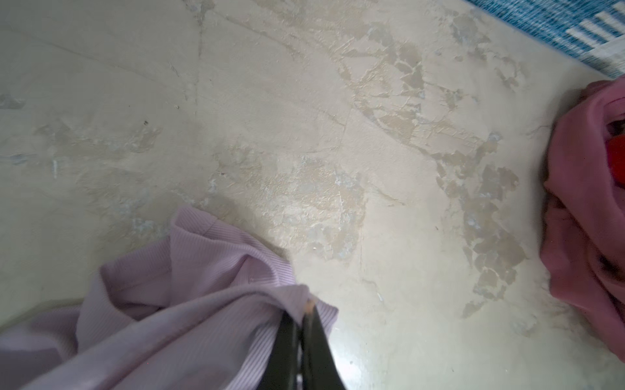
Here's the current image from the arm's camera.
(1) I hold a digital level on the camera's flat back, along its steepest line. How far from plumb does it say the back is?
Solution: about 72 degrees
